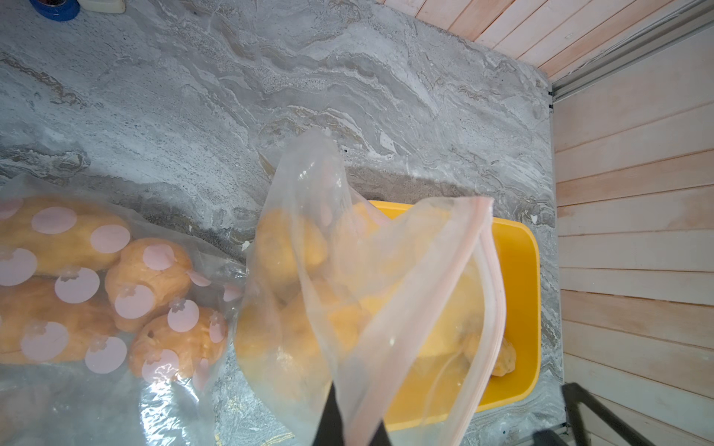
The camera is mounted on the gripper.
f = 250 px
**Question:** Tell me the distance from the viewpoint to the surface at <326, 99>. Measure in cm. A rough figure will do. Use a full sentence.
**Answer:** From the lens, the surface at <326, 99> is about 35 centimeters away.

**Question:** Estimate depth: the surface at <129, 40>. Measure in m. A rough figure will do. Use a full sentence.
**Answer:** The estimated depth of the surface at <129, 40> from the camera is 0.28 meters.

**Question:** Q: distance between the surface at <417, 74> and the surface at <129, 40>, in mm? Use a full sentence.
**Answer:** The estimated distance from the surface at <129, 40> to the surface at <417, 74> is 384 millimeters.

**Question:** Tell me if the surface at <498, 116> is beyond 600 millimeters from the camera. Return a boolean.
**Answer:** False

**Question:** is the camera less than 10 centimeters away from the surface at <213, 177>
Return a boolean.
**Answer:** False

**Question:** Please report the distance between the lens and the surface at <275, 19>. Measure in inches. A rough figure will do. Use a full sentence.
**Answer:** From the viewpoint of this photo, the surface at <275, 19> is 13 inches away.

